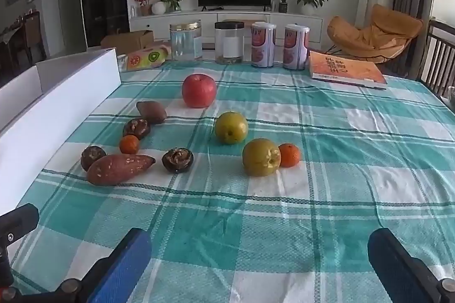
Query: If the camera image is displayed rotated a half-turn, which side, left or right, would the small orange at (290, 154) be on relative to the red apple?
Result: Left
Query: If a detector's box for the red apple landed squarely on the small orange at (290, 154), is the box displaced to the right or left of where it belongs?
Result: Right
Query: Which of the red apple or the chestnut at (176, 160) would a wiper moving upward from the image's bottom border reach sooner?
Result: The chestnut
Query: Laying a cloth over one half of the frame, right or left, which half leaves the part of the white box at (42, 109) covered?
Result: Left
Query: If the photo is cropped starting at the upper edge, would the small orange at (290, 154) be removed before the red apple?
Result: No
